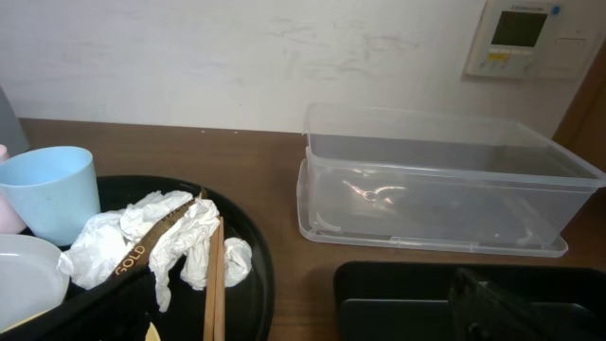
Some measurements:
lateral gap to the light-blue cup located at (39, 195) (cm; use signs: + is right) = -23.9
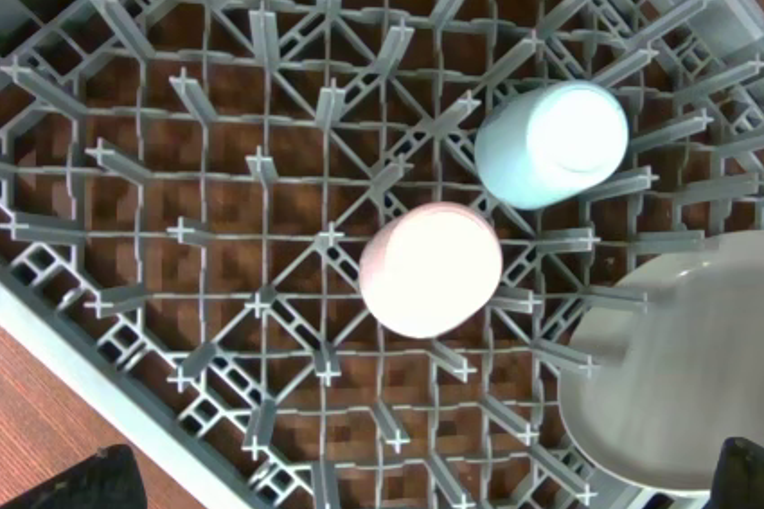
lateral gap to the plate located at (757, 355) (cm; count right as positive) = +19.4
